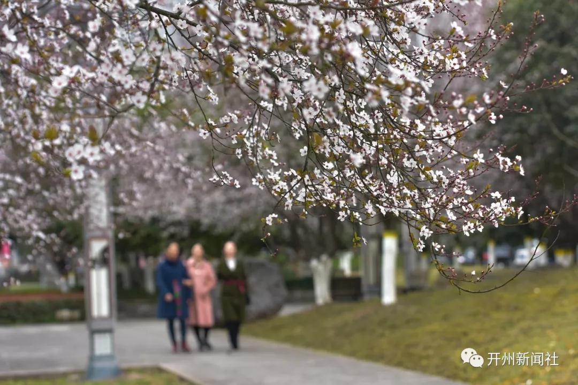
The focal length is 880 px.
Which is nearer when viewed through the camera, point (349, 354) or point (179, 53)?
point (179, 53)

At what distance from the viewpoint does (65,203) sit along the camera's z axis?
12.4 meters

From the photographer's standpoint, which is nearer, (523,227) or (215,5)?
(215,5)

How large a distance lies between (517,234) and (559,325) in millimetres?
40263

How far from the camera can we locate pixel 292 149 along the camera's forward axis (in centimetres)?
2016

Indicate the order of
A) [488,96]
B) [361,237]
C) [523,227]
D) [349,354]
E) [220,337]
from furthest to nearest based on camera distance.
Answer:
[523,227], [220,337], [349,354], [361,237], [488,96]

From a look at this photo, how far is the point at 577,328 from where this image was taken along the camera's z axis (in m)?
10.9

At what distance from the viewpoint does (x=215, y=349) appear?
50.2 feet

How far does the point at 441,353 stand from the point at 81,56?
5997 mm

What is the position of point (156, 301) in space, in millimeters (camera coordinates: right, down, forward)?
(-4808, 3963, 31875)

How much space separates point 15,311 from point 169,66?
24.2 meters

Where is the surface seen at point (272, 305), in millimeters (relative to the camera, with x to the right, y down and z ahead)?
(-406, 2807, 21828)

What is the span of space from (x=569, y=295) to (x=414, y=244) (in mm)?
9510

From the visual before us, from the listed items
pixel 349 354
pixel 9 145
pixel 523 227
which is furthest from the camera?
pixel 523 227

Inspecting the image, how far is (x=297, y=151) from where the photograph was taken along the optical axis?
19859mm

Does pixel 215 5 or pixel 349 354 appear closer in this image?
pixel 215 5

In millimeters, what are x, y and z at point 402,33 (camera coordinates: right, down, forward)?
(641, -897, 4953)

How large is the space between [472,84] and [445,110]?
752 inches

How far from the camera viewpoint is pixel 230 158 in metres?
22.8

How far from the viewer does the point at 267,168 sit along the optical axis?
18.7ft

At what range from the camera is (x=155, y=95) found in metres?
6.21

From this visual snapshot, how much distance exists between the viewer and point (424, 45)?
5242 mm

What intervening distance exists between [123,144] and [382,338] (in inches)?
217
